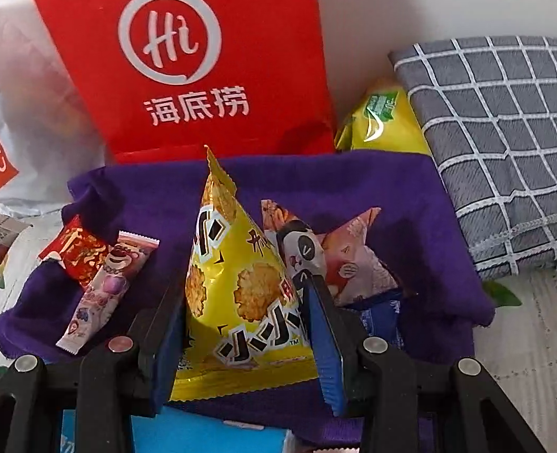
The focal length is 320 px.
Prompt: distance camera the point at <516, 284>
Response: 7.6 in.

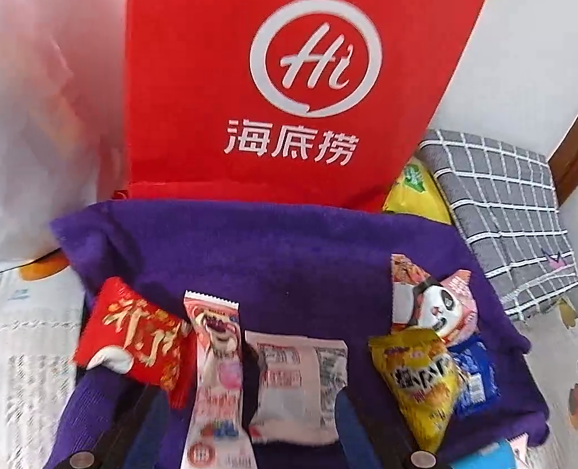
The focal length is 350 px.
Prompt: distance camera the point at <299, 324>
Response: 9.2 in.

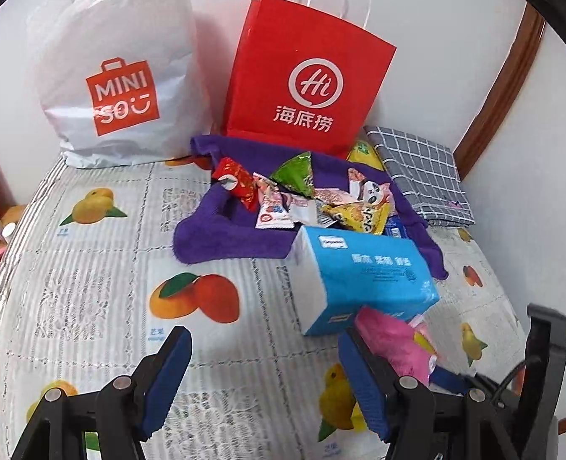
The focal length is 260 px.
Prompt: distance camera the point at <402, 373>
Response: 6.2 in.

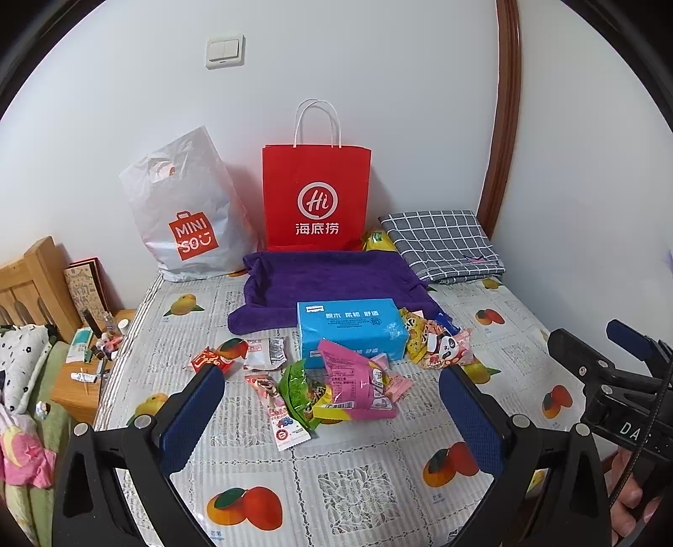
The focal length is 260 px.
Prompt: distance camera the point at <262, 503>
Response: 7.8 in.

